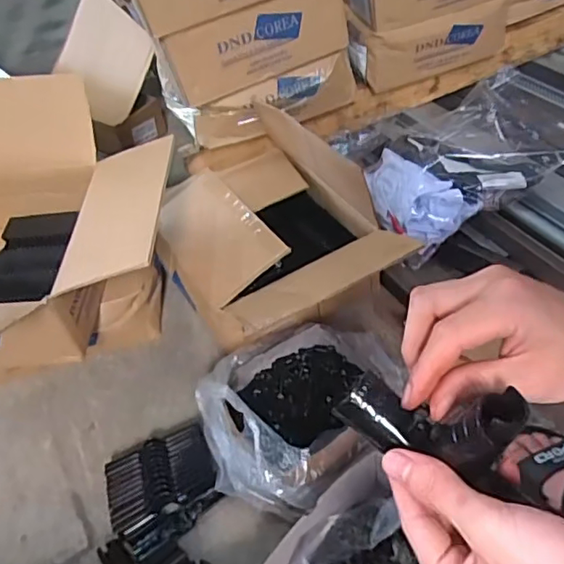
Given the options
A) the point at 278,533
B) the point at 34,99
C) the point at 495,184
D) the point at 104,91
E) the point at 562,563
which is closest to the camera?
the point at 562,563

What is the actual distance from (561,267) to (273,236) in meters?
0.47

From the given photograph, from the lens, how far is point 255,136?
1.02 m

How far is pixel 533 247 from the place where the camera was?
2.999ft

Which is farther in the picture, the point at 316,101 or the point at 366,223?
the point at 316,101

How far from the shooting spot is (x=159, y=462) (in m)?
0.78

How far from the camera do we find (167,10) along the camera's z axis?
77.2 centimetres

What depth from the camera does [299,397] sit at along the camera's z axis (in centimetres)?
80.1

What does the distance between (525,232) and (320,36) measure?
0.49m

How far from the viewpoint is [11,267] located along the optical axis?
89.0 centimetres

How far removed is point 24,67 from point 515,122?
1450mm

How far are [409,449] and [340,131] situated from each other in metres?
0.88

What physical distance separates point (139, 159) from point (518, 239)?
635 mm

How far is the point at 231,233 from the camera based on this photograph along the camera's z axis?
862mm

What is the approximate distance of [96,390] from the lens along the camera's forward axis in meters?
0.90

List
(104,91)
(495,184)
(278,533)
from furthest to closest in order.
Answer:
(104,91), (495,184), (278,533)

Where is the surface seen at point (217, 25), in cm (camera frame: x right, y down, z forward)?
(-9.9, -39.5, 82.1)

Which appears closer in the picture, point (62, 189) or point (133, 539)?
point (133, 539)

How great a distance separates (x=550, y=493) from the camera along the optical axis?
66.3 centimetres

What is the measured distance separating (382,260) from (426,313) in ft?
1.33

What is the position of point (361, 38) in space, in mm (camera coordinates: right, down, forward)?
(154, -473, 1026)

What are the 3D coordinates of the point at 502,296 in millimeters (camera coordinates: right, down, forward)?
(123, 8, 307)

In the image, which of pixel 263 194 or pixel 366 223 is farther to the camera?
pixel 263 194
